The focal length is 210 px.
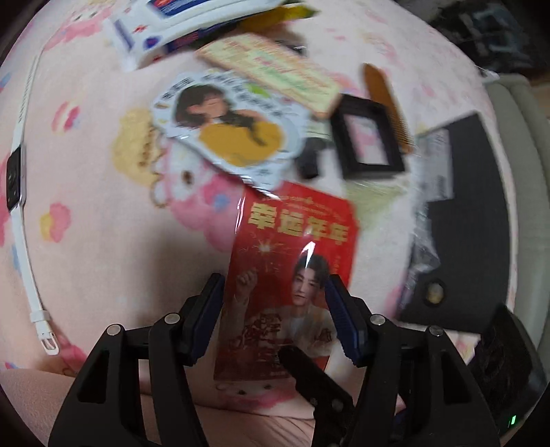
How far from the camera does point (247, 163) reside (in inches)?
4.17

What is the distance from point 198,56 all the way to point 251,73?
0.04 m

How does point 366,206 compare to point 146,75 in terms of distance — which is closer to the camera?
point 146,75

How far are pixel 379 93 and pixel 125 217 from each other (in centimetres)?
24.8

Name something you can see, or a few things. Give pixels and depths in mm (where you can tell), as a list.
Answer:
- red packet [292, 268]: 125 mm
- cartoon-girl sticker [227, 134]: 106 mm
- pink blanket [103, 223]: 83 mm
- black box [474, 223]
- white watch [17, 179]

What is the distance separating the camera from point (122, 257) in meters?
0.09

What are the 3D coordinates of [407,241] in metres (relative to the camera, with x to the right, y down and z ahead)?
(0.130, 0.016, 0.175)

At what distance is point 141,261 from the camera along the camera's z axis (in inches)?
3.66

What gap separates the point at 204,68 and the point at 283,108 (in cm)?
6.5

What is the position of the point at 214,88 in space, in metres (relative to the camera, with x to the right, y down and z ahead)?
(-0.037, -0.085, 0.108)

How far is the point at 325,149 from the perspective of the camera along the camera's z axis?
0.14m

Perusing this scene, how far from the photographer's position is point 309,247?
5.08 inches

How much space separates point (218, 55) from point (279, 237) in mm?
135

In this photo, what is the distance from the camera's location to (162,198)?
9.9 centimetres

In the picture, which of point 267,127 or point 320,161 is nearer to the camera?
point 267,127

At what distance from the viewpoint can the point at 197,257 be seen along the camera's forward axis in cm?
10.7

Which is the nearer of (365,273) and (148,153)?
(148,153)

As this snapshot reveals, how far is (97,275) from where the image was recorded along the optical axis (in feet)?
0.26
